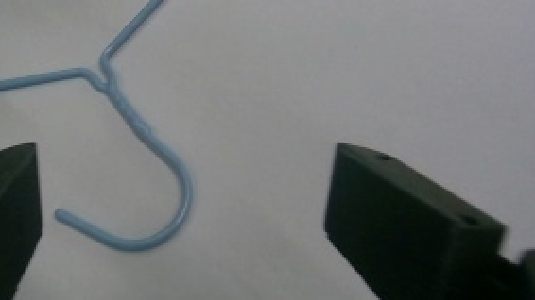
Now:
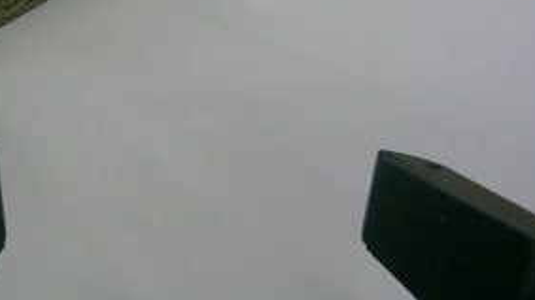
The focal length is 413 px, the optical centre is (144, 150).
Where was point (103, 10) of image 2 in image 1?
out of view
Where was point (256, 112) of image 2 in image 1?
[224, 4]
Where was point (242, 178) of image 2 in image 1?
[206, 83]
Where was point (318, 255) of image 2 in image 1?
[294, 170]
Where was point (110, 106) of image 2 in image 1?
[48, 4]
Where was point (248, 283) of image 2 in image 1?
[209, 206]
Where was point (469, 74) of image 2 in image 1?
out of view
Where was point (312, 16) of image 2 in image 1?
out of view
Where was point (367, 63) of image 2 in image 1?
out of view
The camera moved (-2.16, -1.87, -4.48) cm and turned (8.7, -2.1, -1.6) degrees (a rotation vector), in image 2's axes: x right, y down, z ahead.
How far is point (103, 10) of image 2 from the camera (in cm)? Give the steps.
In image 1: out of view, so can't triangulate
Depth ≈ 37.6 cm
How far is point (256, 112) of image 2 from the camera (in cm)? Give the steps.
In image 1: (224, 4)
Lens distortion: small
With the camera's turn undone = (224, 4) rotated by (-8.7, 2.1, 1.6) degrees = (239, 73)
Parallax in y = 73 - 112 = -39 px
Pixels from centre = 73 - 150 = -77 px
Depth = (focal length * move down - pixels from centre * move ahead) / parallax = (413 * (-1.87) - (-77) * (-4.48)) / (-39) = (-772.31 - 344.96) / (-39) = -1117.27 / (-39) = 28.6 cm
